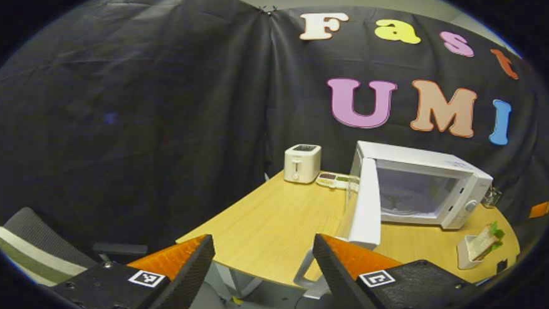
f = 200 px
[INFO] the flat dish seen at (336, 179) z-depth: 860 mm.
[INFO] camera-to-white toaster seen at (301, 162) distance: 795 mm.
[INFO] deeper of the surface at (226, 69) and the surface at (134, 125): The surface at (226, 69).
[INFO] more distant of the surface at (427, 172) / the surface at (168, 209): The surface at (168, 209).
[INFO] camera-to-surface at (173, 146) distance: 693 mm.
